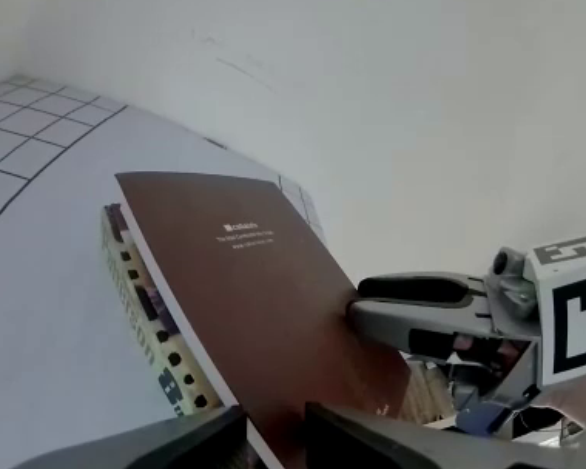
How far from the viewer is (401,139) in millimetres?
458

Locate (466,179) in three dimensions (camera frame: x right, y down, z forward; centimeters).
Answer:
(43.2, -15.6, 53.7)

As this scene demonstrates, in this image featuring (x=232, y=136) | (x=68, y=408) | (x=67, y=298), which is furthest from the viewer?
(x=232, y=136)

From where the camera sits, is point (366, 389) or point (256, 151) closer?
point (366, 389)

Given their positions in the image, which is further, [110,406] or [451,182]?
[451,182]

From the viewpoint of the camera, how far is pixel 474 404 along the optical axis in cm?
11.9

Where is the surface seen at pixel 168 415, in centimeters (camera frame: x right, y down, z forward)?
(-7.7, 10.9, 10.3)

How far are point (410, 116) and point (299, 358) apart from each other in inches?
19.27

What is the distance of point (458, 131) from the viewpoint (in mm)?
454

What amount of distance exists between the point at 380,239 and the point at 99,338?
64.1 centimetres

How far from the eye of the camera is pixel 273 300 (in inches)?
5.31

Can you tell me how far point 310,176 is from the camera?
0.487m

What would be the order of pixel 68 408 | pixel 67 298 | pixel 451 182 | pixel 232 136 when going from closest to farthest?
pixel 68 408 → pixel 67 298 → pixel 232 136 → pixel 451 182

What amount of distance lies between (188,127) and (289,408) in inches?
17.12

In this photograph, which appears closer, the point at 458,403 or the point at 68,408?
the point at 68,408

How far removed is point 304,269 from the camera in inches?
6.98

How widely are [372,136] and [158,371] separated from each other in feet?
1.619

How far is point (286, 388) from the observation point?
94 millimetres

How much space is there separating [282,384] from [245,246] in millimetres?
85

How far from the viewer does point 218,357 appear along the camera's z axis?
0.089 meters

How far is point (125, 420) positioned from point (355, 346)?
16.0cm

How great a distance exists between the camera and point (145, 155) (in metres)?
0.267

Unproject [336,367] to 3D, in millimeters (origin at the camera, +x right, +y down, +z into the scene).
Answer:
(29, 80, 126)
